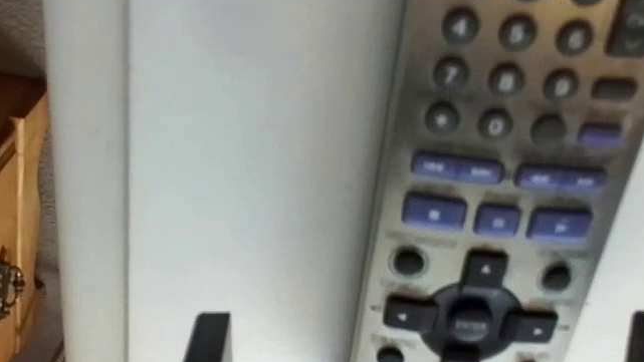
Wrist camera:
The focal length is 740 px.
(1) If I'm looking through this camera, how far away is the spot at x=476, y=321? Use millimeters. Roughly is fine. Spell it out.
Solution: One hundred sixty-seven millimetres.
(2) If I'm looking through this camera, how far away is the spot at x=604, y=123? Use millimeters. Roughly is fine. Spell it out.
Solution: One hundred forty-nine millimetres.
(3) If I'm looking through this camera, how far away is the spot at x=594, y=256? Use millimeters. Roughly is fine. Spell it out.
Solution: One hundred sixty-four millimetres.
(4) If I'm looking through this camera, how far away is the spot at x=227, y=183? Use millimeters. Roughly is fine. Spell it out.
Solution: One hundred seventy-three millimetres.
